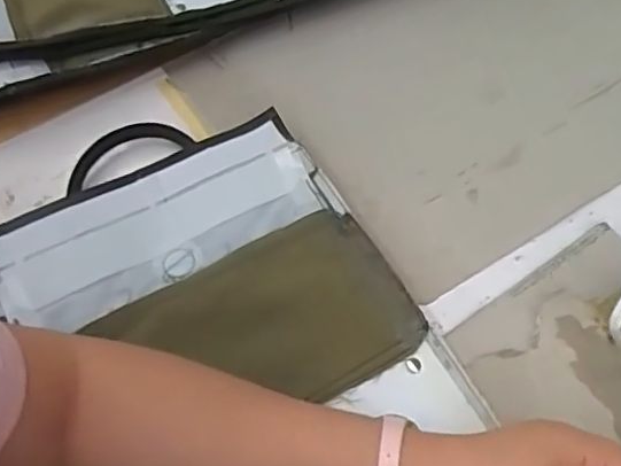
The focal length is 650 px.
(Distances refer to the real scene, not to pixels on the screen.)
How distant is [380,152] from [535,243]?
5.33 inches

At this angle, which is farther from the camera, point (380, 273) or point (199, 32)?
point (199, 32)

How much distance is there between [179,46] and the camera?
54.5 centimetres

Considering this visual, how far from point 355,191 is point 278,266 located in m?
0.084

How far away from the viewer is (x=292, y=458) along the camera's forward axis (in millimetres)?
349

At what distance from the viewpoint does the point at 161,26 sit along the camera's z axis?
0.532 metres

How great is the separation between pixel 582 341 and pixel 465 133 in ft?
0.605

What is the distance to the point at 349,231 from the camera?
0.465 meters

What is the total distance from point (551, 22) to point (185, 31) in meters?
0.316

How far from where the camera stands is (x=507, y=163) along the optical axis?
1.653ft

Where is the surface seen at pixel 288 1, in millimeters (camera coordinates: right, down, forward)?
(-19, -205, 560)

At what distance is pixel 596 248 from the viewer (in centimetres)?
45.8

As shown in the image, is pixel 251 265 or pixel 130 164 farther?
pixel 130 164

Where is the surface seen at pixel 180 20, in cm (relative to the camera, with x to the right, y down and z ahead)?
(-10.9, -17.9, 53.5)

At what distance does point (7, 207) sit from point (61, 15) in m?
0.160

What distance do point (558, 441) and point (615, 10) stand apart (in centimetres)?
38.7

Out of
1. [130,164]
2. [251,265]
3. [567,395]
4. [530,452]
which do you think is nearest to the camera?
[530,452]

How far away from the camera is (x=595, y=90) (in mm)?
525

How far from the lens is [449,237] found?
471 mm

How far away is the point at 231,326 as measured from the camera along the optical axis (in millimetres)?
442

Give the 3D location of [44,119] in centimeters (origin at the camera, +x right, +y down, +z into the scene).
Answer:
(-22.6, -9.7, 54.9)

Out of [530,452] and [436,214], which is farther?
[436,214]

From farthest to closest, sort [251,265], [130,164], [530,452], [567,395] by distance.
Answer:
1. [130,164]
2. [251,265]
3. [567,395]
4. [530,452]
